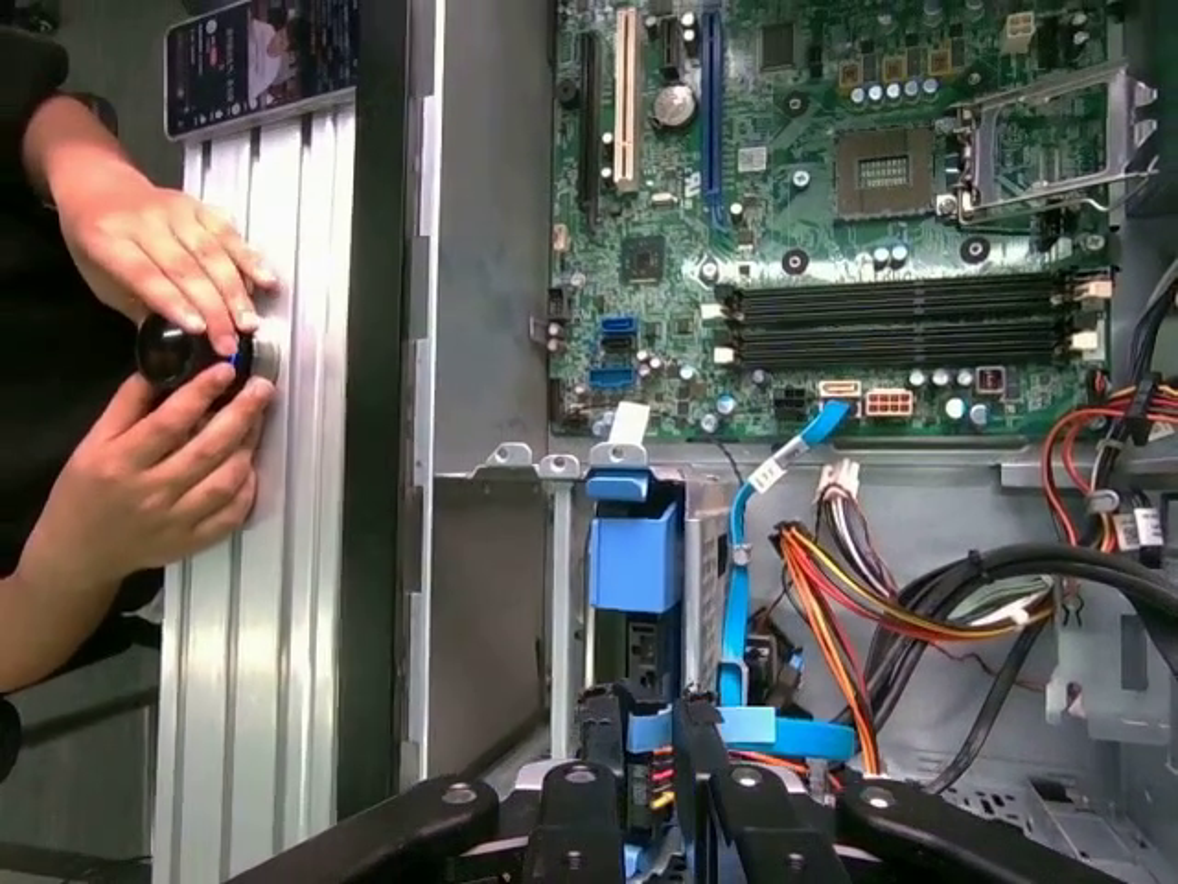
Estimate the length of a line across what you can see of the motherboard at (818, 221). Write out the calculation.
Actual size ≈ 24.8 cm
Endpoints: (554, 221), (1108, 221)
Size in pixels = 1108 - 554 = 554 px
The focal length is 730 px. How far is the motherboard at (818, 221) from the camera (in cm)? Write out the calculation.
Depth = focal length × actual size / size in pixels = 730 × 24.8 / 554 = 32.7 cm
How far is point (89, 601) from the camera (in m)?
0.479
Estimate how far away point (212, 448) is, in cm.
41.9
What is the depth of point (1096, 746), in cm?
30.3
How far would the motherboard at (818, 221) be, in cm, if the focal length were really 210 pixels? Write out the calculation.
Depth = focal length × actual size / size in pixels = 210 × 24.8 / 554 = 9.4 cm
